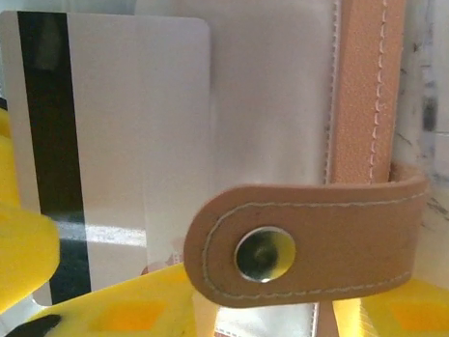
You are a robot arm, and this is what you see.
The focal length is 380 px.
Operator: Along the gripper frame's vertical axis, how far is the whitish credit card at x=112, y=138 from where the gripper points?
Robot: 2.9 centimetres up.
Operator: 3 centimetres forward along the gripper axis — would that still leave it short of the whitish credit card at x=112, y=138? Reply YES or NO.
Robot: NO.
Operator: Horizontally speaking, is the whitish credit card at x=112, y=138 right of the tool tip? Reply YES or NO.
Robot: NO.
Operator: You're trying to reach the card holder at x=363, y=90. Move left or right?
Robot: Right.
